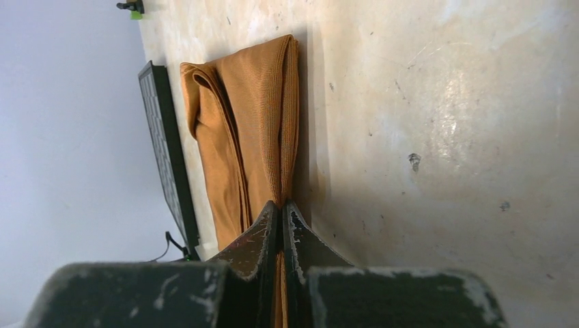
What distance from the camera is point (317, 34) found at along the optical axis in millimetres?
114

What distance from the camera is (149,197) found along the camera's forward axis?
79.4cm

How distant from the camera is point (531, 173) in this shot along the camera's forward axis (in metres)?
0.061

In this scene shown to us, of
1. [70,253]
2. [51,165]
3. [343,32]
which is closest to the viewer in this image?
[343,32]

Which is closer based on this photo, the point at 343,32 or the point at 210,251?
the point at 343,32

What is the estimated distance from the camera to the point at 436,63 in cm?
7.5

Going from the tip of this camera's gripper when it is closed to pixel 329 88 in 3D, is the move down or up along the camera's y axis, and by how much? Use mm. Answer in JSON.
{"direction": "up", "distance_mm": 51}

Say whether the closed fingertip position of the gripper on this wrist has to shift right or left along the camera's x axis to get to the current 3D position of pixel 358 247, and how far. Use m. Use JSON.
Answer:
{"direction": "right", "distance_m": 0.032}

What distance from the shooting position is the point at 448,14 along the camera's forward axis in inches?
2.73

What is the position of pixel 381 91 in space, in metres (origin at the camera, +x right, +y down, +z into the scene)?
(0.029, -0.023, 0.093)

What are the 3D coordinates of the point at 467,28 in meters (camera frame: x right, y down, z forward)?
(0.040, -0.031, 0.066)

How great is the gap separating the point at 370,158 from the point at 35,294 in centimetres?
96.1

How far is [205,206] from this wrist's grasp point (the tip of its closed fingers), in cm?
27.8

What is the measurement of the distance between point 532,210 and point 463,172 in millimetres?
16

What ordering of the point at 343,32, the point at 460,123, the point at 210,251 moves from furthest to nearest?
the point at 210,251, the point at 343,32, the point at 460,123

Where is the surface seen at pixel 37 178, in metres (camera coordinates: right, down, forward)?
(-0.575, 0.027, 0.663)

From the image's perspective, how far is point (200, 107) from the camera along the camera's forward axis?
9.11 inches

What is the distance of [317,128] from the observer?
127 mm

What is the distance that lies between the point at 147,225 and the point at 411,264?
850 millimetres

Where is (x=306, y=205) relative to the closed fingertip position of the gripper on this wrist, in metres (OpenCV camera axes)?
(0.013, -0.001, 0.001)

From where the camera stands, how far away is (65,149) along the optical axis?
2.215 feet

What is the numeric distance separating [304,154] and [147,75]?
47.3cm

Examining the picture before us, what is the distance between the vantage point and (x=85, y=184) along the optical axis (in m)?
0.714

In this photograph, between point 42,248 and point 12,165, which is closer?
point 12,165

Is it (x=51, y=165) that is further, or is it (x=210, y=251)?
(x=51, y=165)

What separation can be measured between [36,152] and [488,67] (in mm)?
845

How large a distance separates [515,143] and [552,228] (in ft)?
0.062
